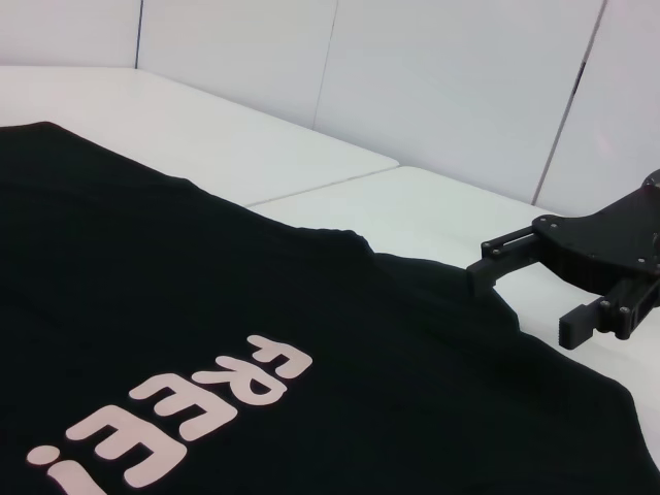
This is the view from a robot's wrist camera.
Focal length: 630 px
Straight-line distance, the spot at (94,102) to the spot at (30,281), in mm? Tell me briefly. 501 mm or so.
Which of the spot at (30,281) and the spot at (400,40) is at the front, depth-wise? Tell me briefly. Should be the spot at (30,281).
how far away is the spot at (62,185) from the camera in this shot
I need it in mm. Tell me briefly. It's about 565 mm away.
